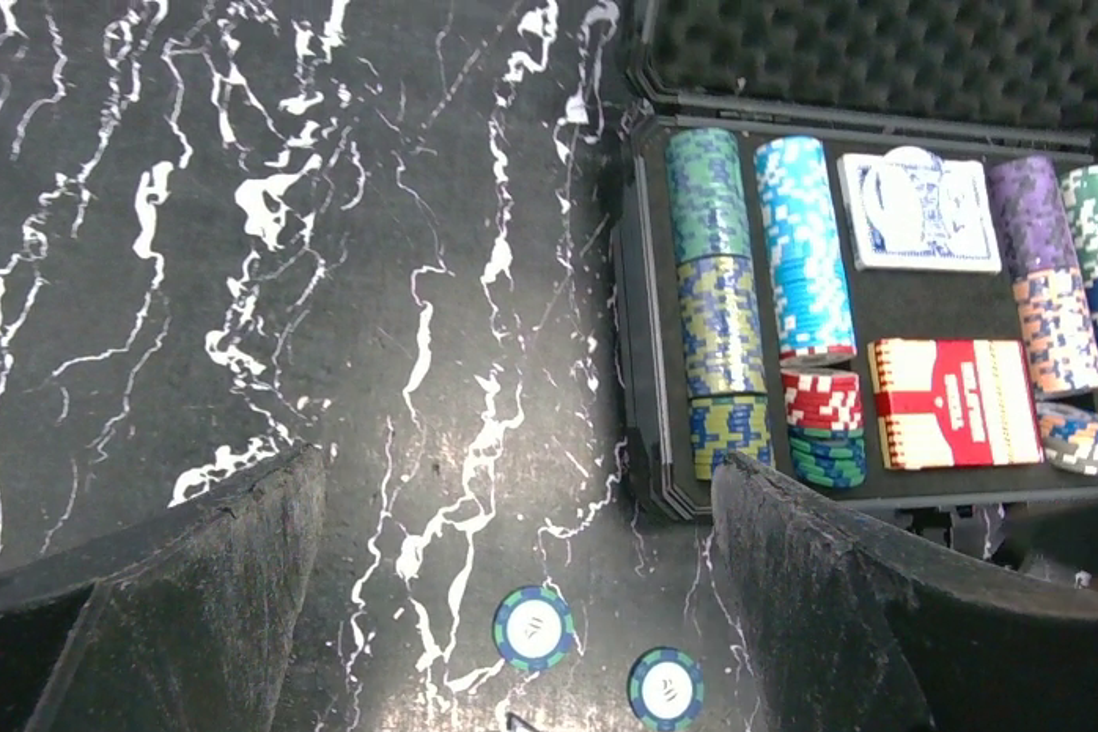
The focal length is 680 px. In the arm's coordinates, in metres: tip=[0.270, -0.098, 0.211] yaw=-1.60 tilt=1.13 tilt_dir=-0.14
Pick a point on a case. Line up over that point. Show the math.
Case: pixel (991, 82)
Going straight down, the gripper lands at: (427, 512)
Offset right in the picture ≈ 0.322 m
Offset up in the picture ≈ 0.258 m
Picture right, in the arm's axes = (cos(yaw), sin(yaw)) = (cos(-1.60), sin(-1.60)) = (-0.029, -1.000)
Picture up, in the arm's axes = (-sin(yaw), cos(yaw)) = (1.000, -0.029)
Move = offset right × picture right + offset up × picture up = 0.322 × (-0.029, -1.000) + 0.258 × (1.000, -0.029) = (0.249, -0.329) m
New position = tip + move = (0.270, -0.098) + (0.249, -0.329) = (0.519, -0.427) m
Distance to move = √(0.249² + (-0.329)²) = 0.413 m
Lined up already (within 0.02 m)? 0.413 ≥ 0.02, so no
